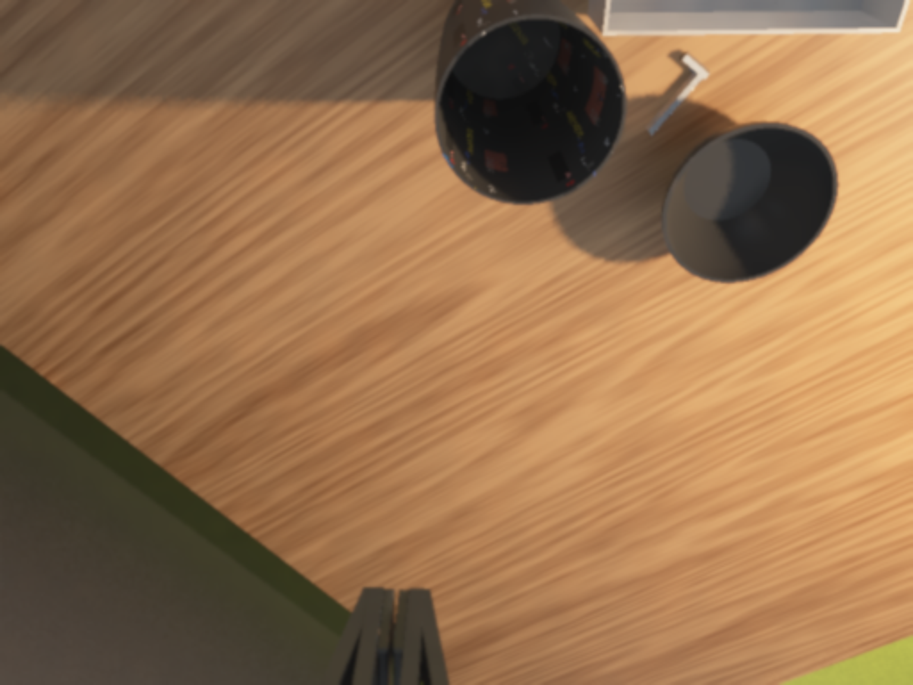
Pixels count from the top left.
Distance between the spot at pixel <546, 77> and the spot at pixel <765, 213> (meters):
0.163 m
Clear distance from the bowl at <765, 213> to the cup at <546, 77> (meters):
0.077 m
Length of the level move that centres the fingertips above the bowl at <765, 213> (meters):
0.201 m
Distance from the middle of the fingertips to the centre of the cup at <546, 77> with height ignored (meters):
0.058 m
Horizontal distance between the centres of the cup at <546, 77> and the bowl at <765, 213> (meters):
0.163 m
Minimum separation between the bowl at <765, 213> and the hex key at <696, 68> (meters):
0.023 m
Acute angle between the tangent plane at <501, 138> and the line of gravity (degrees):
4°
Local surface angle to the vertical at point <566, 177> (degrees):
2°
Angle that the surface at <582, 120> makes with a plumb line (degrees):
3°
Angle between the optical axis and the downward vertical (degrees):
36°
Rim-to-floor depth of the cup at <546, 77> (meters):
0.118 m
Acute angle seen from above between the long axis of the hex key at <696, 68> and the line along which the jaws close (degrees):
55°
